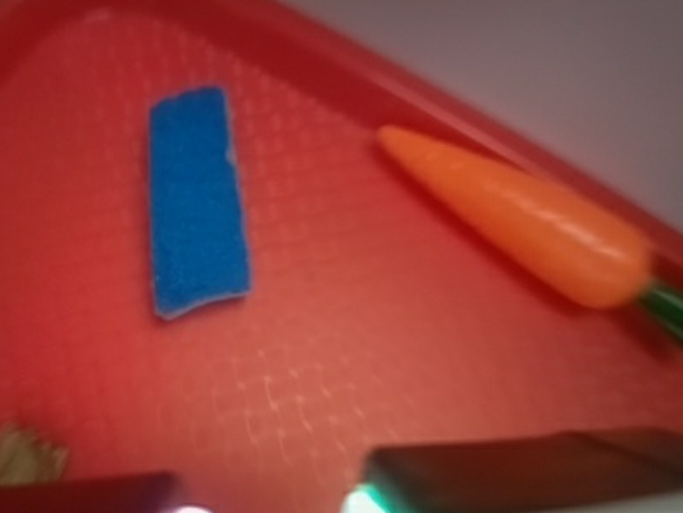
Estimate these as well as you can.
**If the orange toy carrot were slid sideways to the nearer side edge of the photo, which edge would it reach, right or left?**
right

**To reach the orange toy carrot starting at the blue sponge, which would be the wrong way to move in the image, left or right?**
left

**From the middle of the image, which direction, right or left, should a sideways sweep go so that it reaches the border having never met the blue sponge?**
right

